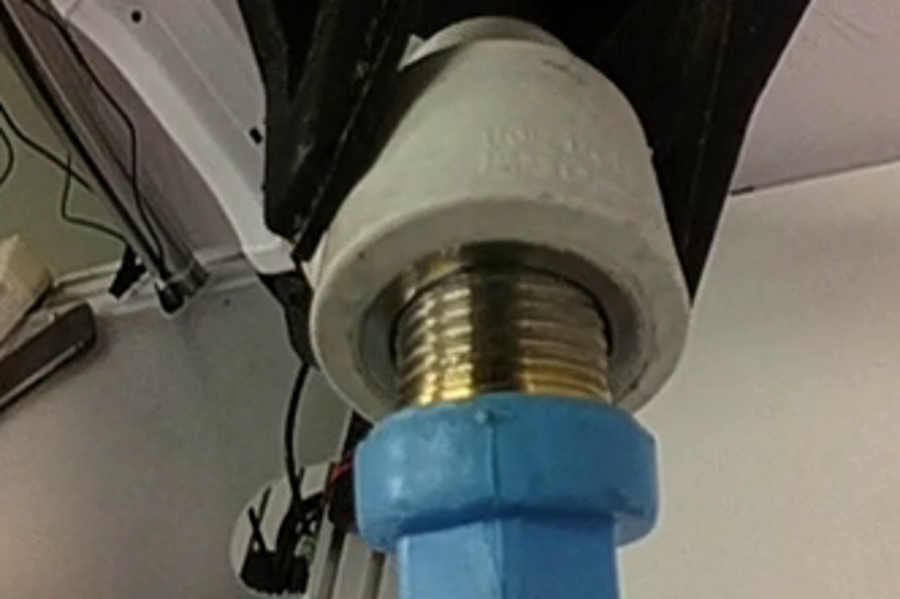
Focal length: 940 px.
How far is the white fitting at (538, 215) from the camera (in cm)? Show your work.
Real size ~ 3.3 cm
Opposite edges: (332, 224), (663, 211)
Size in the image = sqrt((663 - 332)**2 + (224 - 211)**2) = 331 px
Distance from the camera = focal length * real size / size in the image = 940 * 3.3 / 331 = 9.4 cm
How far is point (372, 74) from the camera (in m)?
0.092
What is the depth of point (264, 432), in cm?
62.3
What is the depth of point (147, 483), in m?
0.618
